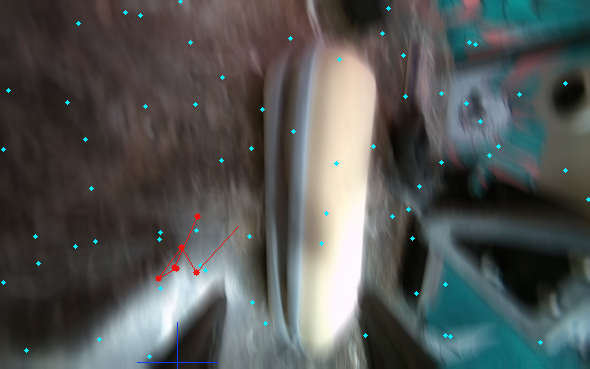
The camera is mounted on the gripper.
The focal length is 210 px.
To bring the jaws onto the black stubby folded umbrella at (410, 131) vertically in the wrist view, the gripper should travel 0.02 m up.
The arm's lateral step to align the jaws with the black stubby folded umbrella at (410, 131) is 0.15 m to the right.
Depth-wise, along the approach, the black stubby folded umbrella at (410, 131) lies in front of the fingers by 0.19 m.
